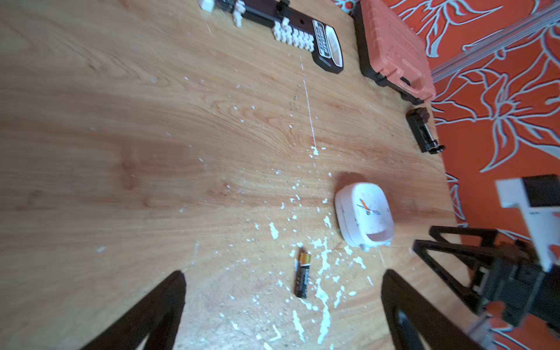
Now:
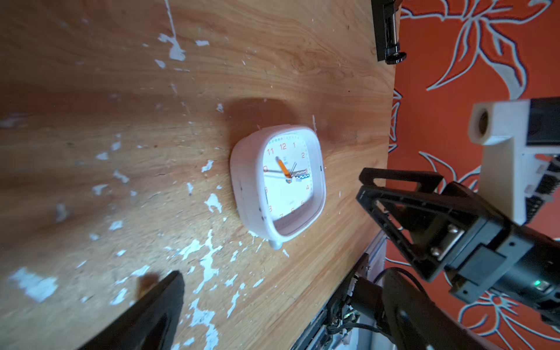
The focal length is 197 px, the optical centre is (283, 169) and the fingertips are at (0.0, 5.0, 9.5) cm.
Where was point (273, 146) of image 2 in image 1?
[357, 192]
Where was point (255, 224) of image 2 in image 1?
[353, 232]
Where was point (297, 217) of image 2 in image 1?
[376, 237]
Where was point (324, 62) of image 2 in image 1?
[380, 154]
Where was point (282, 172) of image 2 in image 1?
[364, 208]
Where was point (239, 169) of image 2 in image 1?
[341, 200]
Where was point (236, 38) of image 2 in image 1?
[335, 145]
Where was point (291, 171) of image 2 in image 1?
[369, 209]
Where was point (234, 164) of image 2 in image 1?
[337, 201]
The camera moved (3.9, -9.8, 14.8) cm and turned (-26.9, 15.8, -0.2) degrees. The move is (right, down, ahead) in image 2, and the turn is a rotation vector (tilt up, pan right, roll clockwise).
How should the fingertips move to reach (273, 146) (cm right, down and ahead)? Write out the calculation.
Match in image 1: (357, 192)
Lens distortion: small, but non-square pixels can throw off triangulation
Depth ~ 16.8 cm
Right of the camera ~ -0.9 cm
Down from the camera ~ -1.8 cm
Offset = (right, down, depth) - fingertips = (-0.9, -1.8, 16.8) - (0.0, 5.0, 9.5) = (-0.9, -6.8, 7.3) cm
Between the fingers? no
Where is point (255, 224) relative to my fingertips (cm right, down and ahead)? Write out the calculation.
Match in image 1: (353, 232)
Lens distortion: small
With the camera's turn undone = (353, 232) rotated by (26.9, -15.8, 0.2) degrees = (294, 136)
Parallax in y = 136 - 224 = -88 px
Pixels from centre = 136 - 169 = -33 px
Depth = (focal length * move down - pixels from centre * move ahead) / parallax = (197 * (-9.8) - (-33) * 14.8) / (-88) = (-1930.6 - (-488.4)) / (-88) = -1442.2 / (-88) = 16.4 cm
Right of the camera ~ -2.3 cm
Down from the camera ~ 4.3 cm
Offset = (right, down, depth) - fingertips = (-2.3, 4.3, 16.4) - (0.0, 5.0, 9.5) = (-2.3, -0.7, 6.9) cm
Between the fingers? no
